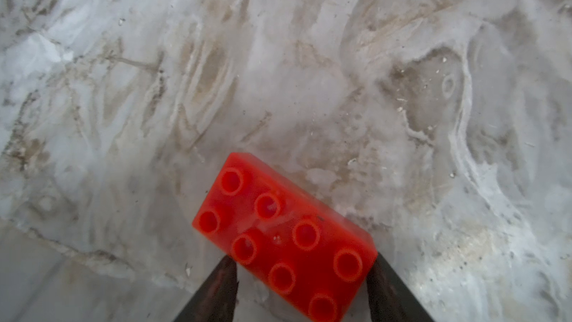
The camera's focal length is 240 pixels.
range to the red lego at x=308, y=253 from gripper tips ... 18 millimeters
